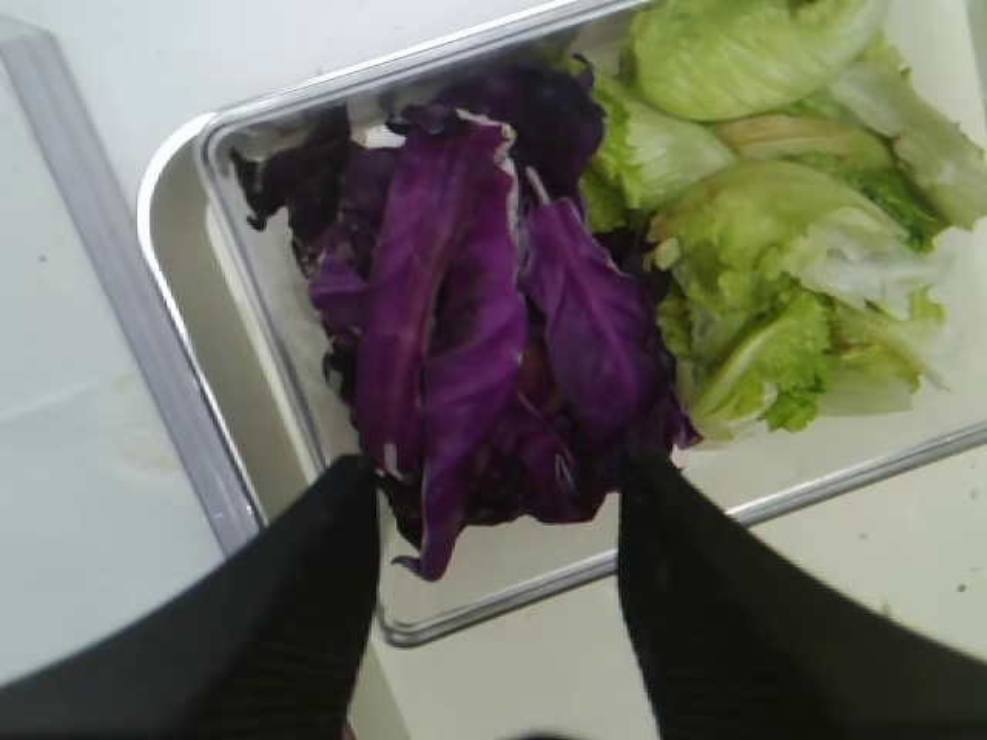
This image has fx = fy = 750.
the cabbage seen at <707, 60> horizontal offset from tool tip: 5.3 cm right
tool tip to the cabbage seen at <707, 60> along axis: 9.9 cm
the cabbage seen at <707, 60> vertical offset from gripper line, tool frame: 6.5 cm up
